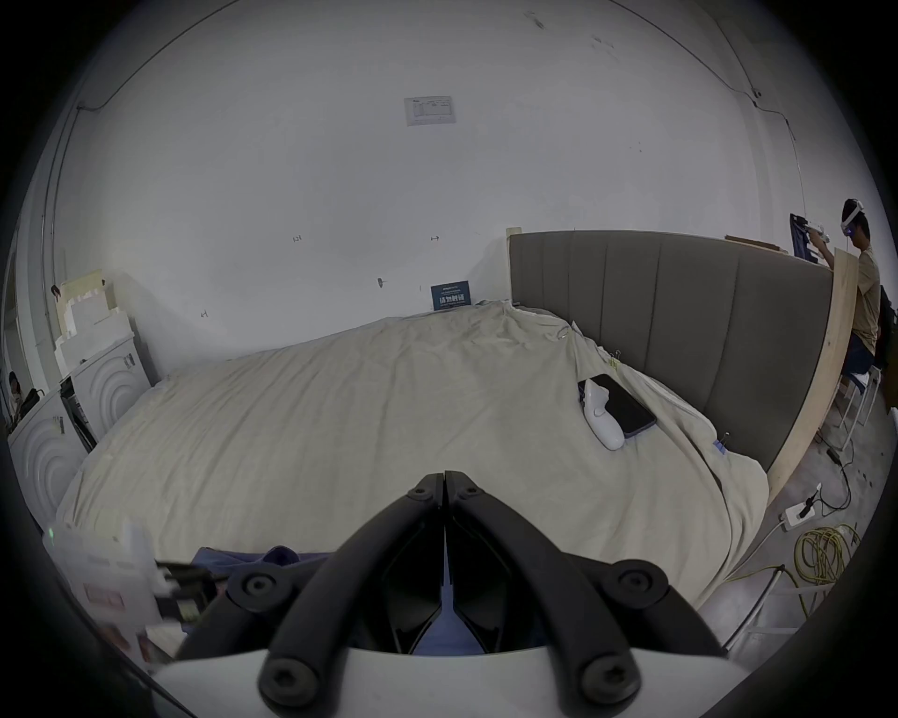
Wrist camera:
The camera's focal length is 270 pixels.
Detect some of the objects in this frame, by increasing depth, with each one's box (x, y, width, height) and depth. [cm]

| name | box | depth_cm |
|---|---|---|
| black tablet | [591, 374, 66, 64] | 37.4 |
| beige bed sheet | [61, 302, 707, 303] | 44.1 |
| dark blue sign | [431, 281, 40, 29] | 121.9 |

